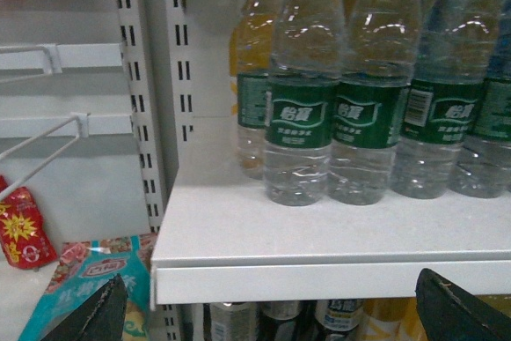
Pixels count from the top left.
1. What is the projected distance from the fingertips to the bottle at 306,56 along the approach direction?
Roughly 23.7 cm.
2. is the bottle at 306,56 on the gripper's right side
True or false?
True
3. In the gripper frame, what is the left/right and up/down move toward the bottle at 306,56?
Right 4.9 cm, up 3.5 cm.
